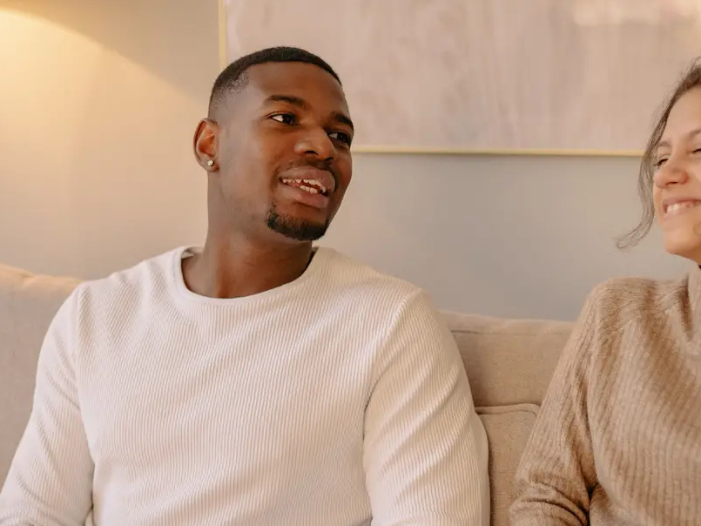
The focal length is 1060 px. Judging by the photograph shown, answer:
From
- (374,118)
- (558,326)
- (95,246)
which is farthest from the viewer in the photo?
(95,246)

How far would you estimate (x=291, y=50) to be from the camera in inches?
64.6

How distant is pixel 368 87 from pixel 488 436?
747mm

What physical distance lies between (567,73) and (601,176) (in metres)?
0.19

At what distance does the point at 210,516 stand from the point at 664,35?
3.46 ft

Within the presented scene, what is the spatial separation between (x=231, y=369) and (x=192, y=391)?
66 mm

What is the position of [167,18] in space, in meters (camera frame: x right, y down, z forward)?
(-0.39, -0.52, 2.23)

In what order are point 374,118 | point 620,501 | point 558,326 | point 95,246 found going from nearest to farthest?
point 620,501, point 558,326, point 374,118, point 95,246

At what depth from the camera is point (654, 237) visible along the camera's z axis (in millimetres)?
1853

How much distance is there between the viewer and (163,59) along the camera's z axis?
7.37 feet

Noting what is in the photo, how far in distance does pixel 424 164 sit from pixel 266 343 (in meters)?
0.62

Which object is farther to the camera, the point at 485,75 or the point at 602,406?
the point at 485,75

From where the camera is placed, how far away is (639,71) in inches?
70.3

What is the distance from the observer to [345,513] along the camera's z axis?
4.84ft

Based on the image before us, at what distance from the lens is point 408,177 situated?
6.60 ft

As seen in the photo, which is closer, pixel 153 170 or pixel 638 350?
pixel 638 350

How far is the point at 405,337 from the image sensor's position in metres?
1.47

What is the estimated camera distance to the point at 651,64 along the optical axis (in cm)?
178

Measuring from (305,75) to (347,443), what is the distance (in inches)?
21.4

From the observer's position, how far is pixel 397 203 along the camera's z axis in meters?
2.04

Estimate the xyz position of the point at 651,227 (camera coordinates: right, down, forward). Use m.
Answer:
(0.52, -0.06, 1.85)

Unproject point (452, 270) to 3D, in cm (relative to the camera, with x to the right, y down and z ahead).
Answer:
(19, 1, 201)
